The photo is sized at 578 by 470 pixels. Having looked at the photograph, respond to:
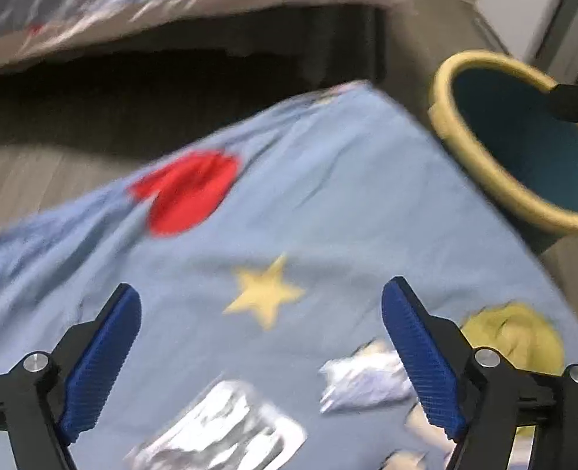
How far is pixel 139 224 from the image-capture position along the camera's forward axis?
254 millimetres

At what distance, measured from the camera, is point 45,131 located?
0.598 m

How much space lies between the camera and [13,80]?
661 millimetres

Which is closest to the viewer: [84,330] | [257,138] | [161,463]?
[84,330]

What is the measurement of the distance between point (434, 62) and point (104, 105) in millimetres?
794

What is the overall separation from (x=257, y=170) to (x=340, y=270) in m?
0.105

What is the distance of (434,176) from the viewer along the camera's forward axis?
11.87 inches

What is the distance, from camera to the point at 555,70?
2.388 feet

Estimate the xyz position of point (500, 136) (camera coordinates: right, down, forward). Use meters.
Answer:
(0.318, -0.136, 0.460)

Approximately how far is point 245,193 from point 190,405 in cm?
16.3

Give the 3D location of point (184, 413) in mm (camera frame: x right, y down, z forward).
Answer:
(-63, 115, 203)

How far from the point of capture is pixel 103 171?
0.566 meters

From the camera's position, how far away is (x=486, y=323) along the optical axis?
243 mm

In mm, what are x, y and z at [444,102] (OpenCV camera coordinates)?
(155, -124, 314)

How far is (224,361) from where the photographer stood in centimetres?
22.4

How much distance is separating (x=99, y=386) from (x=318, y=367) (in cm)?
17.3

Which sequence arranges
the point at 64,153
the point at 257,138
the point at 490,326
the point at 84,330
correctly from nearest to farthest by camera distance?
the point at 84,330
the point at 490,326
the point at 257,138
the point at 64,153

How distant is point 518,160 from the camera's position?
0.465m

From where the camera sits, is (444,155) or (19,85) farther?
(19,85)

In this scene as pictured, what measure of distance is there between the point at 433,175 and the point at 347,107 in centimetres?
10.5

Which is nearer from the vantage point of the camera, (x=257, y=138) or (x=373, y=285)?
(x=373, y=285)

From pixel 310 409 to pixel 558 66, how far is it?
1.049 metres

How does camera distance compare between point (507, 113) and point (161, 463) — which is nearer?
point (161, 463)
